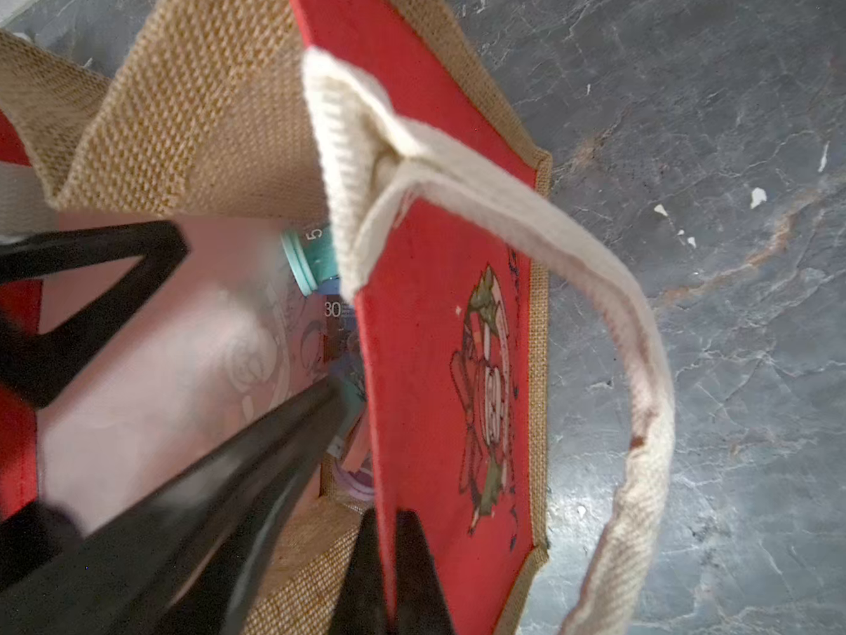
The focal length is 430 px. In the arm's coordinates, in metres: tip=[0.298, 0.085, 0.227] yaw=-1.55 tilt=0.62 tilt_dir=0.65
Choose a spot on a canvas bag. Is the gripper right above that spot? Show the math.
Canvas bag: pixel (188, 137)
Spot straight below the gripper: (481, 430)
Offset right in the image ≈ -0.048 m
Offset up in the image ≈ 0.082 m
Image right, in the arm's axes = (cos(yaw), sin(yaw)) = (cos(-1.55), sin(-1.55)) = (0.021, -1.000)
Image up, in the arm's axes = (-sin(yaw), cos(yaw)) = (1.000, 0.021)
Move = offset right * image right + offset up * image up = -0.048 * (0.021, -1.000) + 0.082 * (1.000, 0.021) = (0.081, 0.050) m
Goal = tip + move = (0.298, 0.085) + (0.081, 0.050) = (0.379, 0.135) m
Length of the move = sqrt(0.081^2 + 0.050^2) = 0.095 m
Lined up (within 0.02 m)? 0.095 >= 0.02, so no
